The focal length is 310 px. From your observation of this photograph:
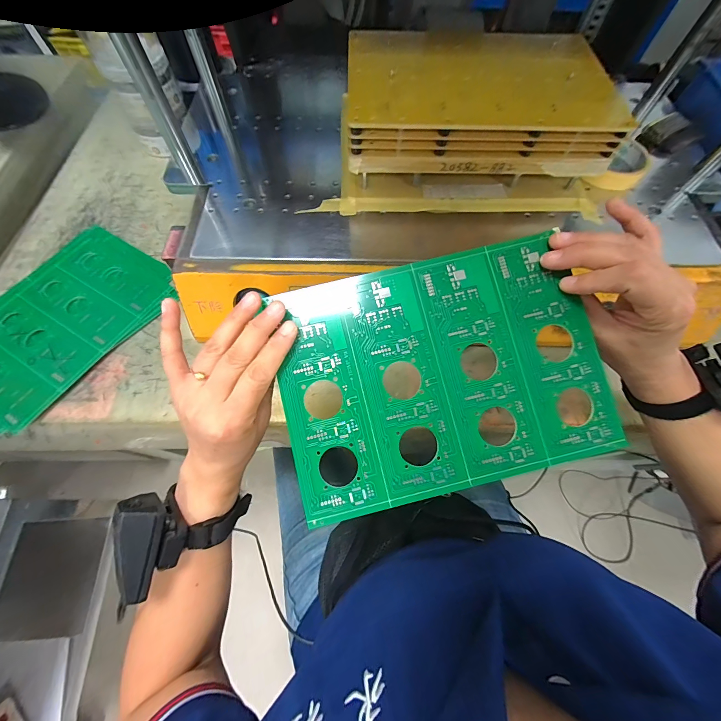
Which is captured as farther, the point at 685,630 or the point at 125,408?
the point at 125,408

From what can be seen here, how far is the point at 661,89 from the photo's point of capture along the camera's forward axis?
501mm

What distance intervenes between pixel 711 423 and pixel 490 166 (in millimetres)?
328

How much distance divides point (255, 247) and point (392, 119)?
0.201 m

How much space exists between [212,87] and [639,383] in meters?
0.695

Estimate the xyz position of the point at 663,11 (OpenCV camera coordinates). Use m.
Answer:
(0.448, -0.515, 0.460)

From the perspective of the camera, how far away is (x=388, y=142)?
0.342m

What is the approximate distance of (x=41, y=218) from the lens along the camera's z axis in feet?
1.653

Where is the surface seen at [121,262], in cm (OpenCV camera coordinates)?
(-35.1, -14.4, 45.9)

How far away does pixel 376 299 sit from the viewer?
9.41 inches

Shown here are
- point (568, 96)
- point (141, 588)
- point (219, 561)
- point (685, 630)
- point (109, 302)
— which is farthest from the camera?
point (109, 302)

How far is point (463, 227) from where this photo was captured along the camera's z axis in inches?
17.09

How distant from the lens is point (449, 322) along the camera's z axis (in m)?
0.236

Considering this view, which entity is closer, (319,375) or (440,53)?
(319,375)

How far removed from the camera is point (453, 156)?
0.351m

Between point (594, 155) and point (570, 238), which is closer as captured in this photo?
point (570, 238)

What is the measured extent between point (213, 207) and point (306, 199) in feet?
0.383

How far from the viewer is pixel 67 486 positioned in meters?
1.079

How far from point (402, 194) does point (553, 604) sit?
16.68 inches

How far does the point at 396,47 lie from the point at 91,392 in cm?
56.3

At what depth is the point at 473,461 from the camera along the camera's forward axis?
225 millimetres

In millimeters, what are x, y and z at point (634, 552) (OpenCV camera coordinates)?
(925, 650, 1055)

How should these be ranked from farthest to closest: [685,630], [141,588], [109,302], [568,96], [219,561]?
1. [109,302]
2. [568,96]
3. [219,561]
4. [141,588]
5. [685,630]
